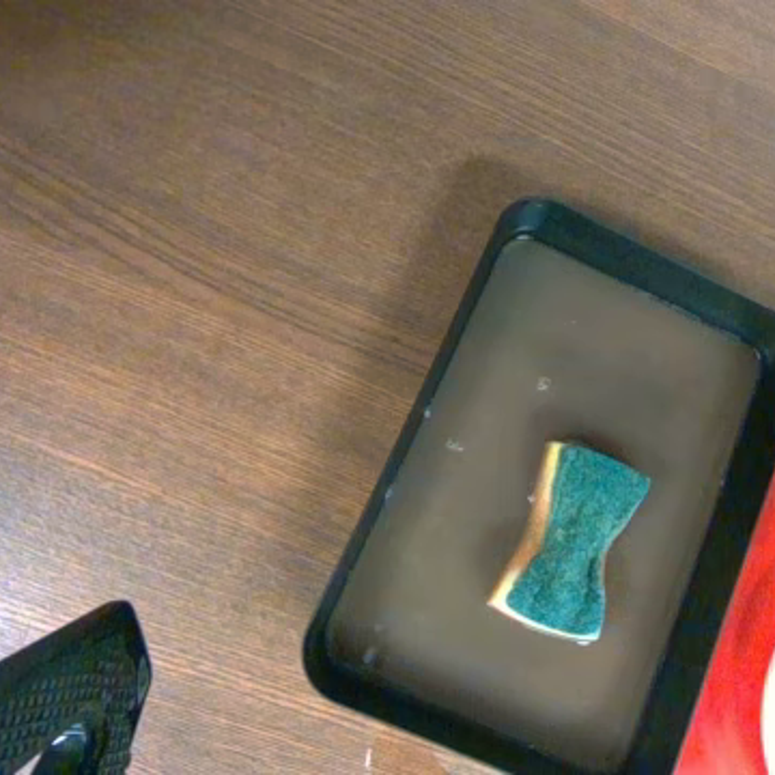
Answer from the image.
Swinging the camera to the right, is the black tray at (539, 218) lost from view earlier or later than the middle of the current shot?
(a) later
(b) earlier
a
Looking at this photo's reflection in a mirror, which side of the picture is the black tray at (539, 218) on, left or right?
(a) left
(b) right
a
Suppose a grasp at the current spot misses the sponge. Seen from the camera, which side of the sponge did the empty grasp land on, right or left?
(a) left
(b) right
a
